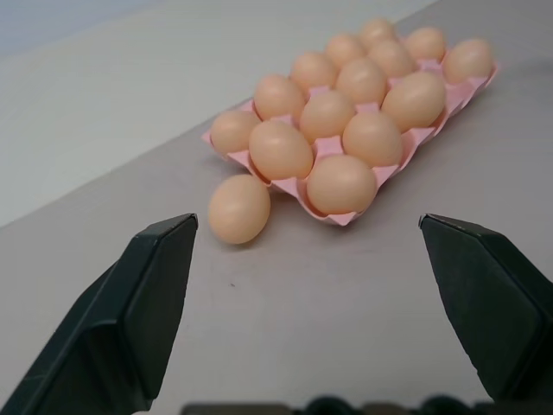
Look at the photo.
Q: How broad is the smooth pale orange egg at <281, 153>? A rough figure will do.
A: About 39 millimeters.
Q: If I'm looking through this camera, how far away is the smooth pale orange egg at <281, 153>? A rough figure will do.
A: About 210 millimeters.
